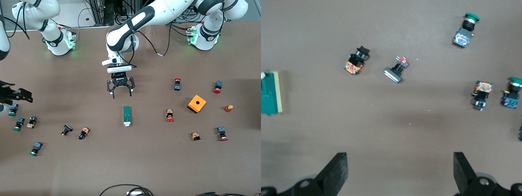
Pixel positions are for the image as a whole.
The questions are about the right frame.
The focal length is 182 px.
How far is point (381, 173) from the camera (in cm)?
55.7
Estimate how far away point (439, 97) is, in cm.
50.2
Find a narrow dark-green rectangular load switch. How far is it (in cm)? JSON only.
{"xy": [272, 99], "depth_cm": 50.6}
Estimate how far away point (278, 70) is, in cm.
52.0
